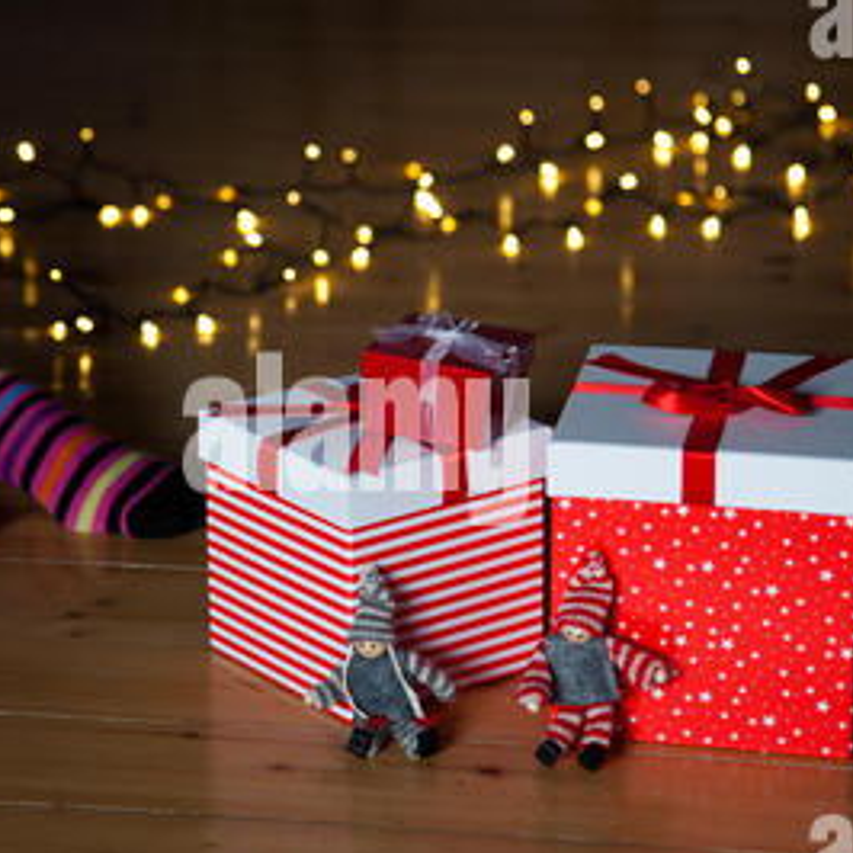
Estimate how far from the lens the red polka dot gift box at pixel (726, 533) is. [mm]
approximately 1879 mm

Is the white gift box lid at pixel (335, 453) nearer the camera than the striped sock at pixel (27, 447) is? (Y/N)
Y

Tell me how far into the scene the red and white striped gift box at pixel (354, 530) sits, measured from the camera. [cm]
approximately 192.8 cm

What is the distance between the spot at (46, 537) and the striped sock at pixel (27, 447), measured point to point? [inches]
approximately 2.8 in

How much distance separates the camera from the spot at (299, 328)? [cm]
approximately 263.5 cm

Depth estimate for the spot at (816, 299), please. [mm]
approximately 2680 mm

